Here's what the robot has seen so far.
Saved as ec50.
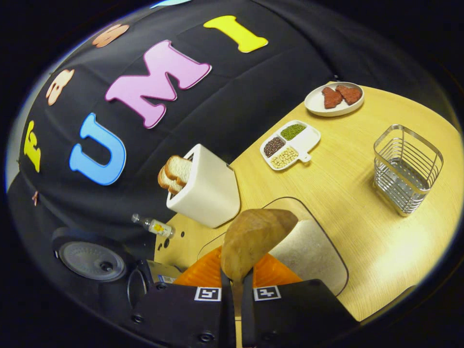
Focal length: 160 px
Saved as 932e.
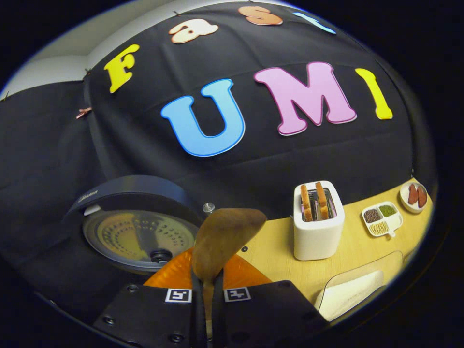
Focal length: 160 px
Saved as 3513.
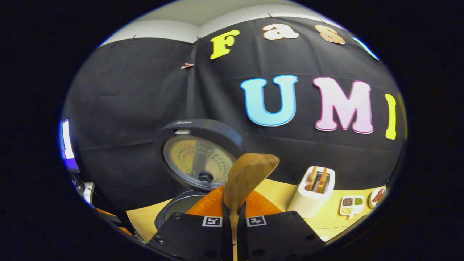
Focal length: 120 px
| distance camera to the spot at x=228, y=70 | 66.5 centimeters. |
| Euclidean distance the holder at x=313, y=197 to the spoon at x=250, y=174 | 32.2 centimeters. |
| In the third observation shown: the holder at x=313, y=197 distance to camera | 22.6 centimeters. |
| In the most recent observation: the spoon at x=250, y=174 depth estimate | 8.2 centimeters. |
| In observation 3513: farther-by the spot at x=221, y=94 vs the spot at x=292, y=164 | 15.9 centimeters. |
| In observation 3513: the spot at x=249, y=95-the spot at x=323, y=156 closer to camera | The spot at x=323, y=156. |
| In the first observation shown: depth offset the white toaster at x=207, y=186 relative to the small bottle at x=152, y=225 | -17.6 centimeters. |
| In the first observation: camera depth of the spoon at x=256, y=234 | 8.3 centimeters. |
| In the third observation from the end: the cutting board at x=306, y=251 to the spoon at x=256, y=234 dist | 18.7 centimeters. |
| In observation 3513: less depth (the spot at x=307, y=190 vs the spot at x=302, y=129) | The spot at x=307, y=190. |
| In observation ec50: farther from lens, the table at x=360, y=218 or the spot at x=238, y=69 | The spot at x=238, y=69. |
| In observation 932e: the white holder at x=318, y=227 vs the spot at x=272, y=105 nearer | The white holder at x=318, y=227. |
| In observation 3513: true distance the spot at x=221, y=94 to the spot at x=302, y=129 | 54.5 centimeters. |
